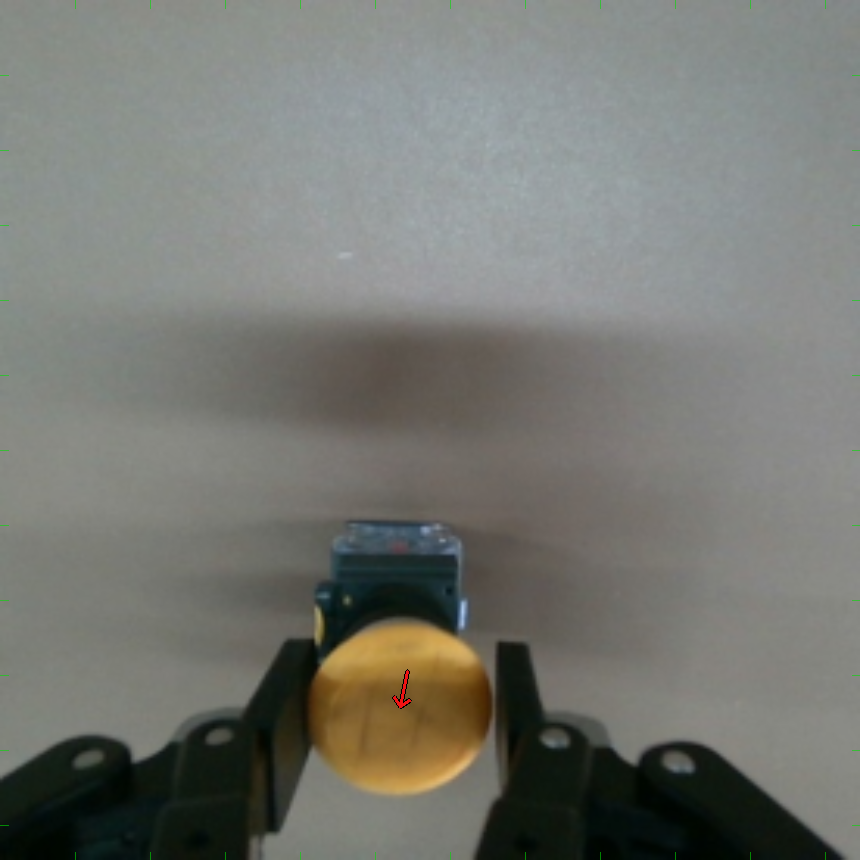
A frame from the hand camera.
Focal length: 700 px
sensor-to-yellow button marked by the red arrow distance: 131mm.
